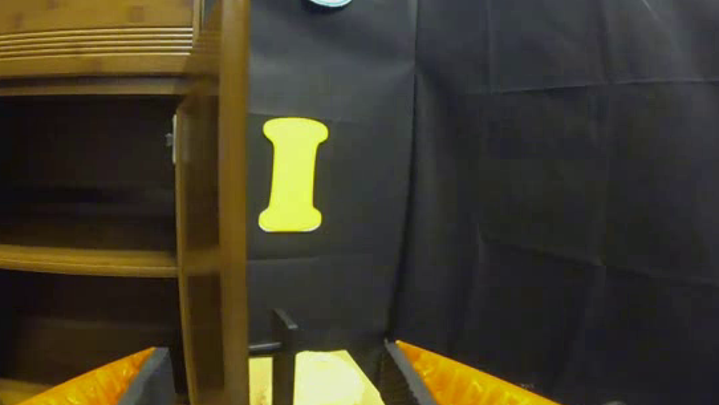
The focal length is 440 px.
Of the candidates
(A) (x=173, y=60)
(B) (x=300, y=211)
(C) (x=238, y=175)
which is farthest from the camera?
(B) (x=300, y=211)

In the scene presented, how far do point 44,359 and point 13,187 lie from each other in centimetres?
38.0

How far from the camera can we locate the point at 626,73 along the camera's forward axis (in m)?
0.636

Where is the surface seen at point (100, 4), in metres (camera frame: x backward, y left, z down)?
(-0.345, 0.269, -0.239)

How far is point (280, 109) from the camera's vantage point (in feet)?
3.252

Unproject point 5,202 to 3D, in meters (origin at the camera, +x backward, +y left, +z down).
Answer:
(-0.593, 0.649, 0.020)

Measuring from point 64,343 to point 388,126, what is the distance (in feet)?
3.242

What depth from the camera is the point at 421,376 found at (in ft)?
0.425

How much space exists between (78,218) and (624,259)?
0.960 metres

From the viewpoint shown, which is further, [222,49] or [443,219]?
[443,219]

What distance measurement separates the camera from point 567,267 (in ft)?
2.532

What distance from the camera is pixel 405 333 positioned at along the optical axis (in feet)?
3.885

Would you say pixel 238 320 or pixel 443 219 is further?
pixel 443 219

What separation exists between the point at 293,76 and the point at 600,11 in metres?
0.737

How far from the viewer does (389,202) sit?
1.163 meters

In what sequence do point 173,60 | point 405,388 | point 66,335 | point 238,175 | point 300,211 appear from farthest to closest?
point 300,211 → point 66,335 → point 173,60 → point 238,175 → point 405,388

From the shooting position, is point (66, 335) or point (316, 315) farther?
point (316, 315)

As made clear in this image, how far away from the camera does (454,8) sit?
106.0 cm

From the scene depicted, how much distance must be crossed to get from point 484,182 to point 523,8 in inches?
18.49

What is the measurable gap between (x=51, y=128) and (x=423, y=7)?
109.3 cm

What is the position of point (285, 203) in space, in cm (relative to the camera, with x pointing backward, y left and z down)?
(-102.4, 17.8, 0.5)

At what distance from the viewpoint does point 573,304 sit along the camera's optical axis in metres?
0.746

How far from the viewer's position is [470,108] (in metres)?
1.026
